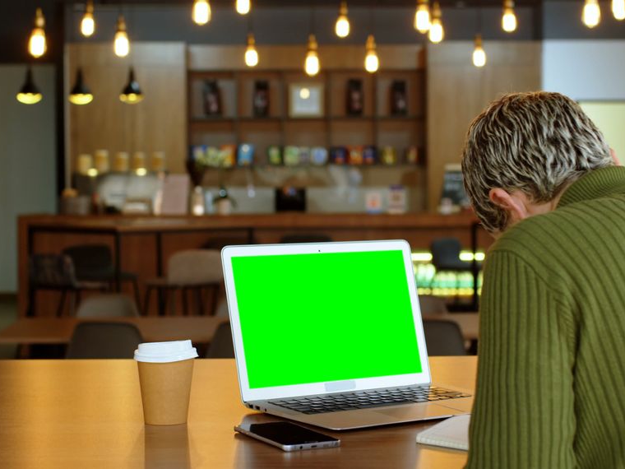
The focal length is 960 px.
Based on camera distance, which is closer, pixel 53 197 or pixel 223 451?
pixel 223 451

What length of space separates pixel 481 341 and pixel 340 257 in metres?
0.80

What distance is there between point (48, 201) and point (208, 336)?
7735mm

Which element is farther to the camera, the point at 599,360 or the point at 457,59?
the point at 457,59

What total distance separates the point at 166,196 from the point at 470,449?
824 centimetres

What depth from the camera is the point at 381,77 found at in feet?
34.8

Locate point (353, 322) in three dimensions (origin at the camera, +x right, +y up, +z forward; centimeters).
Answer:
(8, -18, 198)

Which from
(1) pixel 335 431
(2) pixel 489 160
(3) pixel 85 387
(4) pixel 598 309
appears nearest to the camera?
(4) pixel 598 309

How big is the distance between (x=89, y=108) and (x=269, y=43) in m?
2.07

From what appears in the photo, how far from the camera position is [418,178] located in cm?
1059

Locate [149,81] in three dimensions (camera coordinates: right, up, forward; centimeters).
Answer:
(-174, 164, 1029)

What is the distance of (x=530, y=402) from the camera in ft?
3.74

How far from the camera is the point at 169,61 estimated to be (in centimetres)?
1027

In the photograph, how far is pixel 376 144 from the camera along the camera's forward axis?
10653 mm

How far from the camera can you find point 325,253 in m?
2.00

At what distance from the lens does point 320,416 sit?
5.72 feet

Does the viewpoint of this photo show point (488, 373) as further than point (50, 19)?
No

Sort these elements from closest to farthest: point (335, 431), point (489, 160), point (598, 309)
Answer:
point (598, 309), point (489, 160), point (335, 431)

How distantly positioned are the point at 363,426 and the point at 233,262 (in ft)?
1.41

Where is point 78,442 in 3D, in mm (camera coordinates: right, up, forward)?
(-395, -351, 1631)

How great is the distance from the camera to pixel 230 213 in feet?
29.7

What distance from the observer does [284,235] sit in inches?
303

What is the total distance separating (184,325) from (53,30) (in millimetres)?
7267
